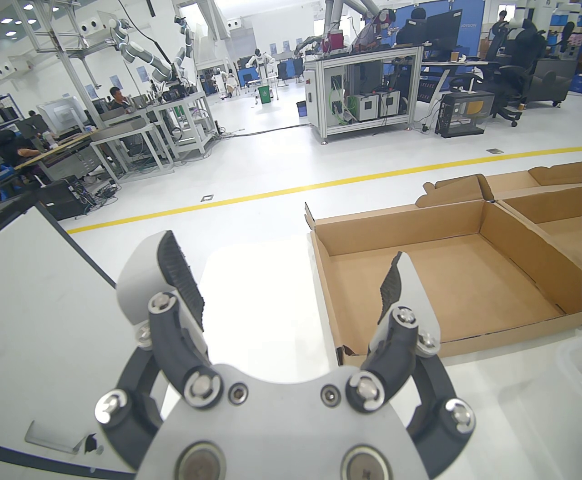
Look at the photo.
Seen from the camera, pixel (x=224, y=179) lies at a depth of 2.7 meters.
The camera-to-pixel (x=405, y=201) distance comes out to 1.7 meters.
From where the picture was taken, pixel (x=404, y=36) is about 2.7 meters away.
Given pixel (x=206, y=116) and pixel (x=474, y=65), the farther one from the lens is pixel (x=206, y=116).
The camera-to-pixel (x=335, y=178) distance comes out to 2.2 meters.
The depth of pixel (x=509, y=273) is 0.3 meters.
